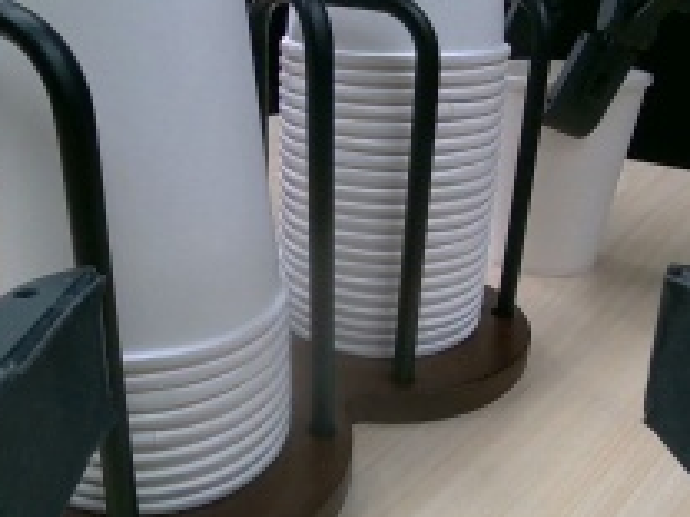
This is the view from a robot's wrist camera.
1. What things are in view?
Stacked white cups, a holder with black bars and a brown base, a separate white cup, a black object, gripper fingers and a light wood surface.
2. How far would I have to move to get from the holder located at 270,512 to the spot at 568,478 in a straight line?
89 mm
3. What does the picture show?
Stacks of white cups stand upside down in a holder with a dark brown base and black bars on a light wood surface, with gripper fingers at the edges.
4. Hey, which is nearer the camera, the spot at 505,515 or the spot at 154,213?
the spot at 154,213
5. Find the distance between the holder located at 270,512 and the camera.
175 mm
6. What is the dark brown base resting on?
a light wood surface
